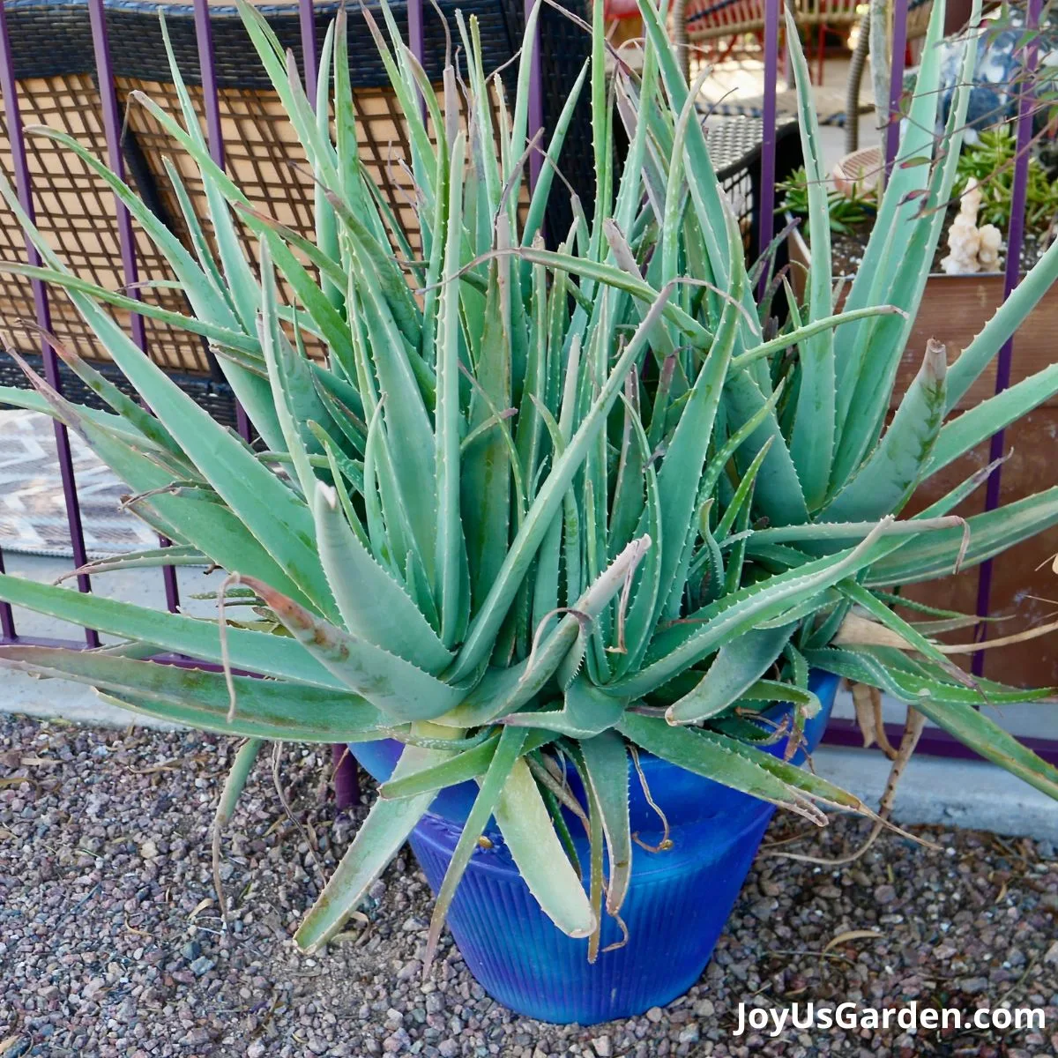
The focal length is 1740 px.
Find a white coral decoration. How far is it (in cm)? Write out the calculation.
Position in the image: (972, 238)
Endpoints: (970, 271), (972, 178)
Size in pixels = sqrt((972 - 970)^2 + (271 - 178)^2) = 93 px
True size ≈ 11.9 cm
Distance from the camera = focal length * true size / size in pixels = 1740 * 11.9 / 93 = 222.6 cm
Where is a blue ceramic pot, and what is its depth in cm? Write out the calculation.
Position in the image: (651, 901)
Endpoints: (453, 931), (753, 851)
Size in pixels = sqrt((753 - 453)^2 + (931 - 851)^2) = 310 px
True size ≈ 30.3 cm
Distance from the camera = focal length * true size / size in pixels = 1740 * 30.3 / 310 = 170.1 cm
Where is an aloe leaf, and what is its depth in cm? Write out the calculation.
Position in the image: (450, 428)
Endpoints: (446, 644), (459, 137)
Size in pixels = sqrt((459 - 446)^2 + (644 - 137)^2) = 507 px
True size ≈ 42.5 cm
Distance from the camera = focal length * true size / size in pixels = 1740 * 42.5 / 507 = 145.9 cm
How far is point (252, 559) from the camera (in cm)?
151.5
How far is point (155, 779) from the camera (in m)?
2.203
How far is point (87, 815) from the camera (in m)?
2.137
